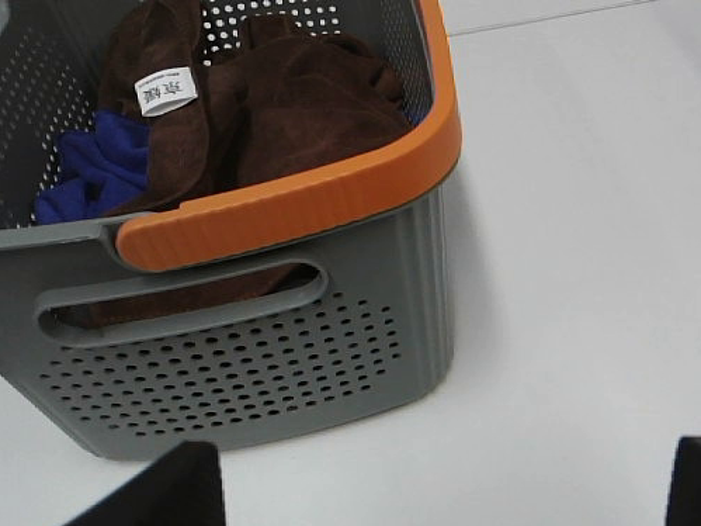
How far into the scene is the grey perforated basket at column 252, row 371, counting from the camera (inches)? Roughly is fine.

14 inches

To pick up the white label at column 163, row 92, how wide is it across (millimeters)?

34 millimeters

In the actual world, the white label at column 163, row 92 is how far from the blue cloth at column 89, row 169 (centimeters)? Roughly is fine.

9 centimeters

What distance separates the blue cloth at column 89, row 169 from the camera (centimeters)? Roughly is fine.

46 centimeters

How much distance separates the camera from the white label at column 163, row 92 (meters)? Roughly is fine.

0.41 meters

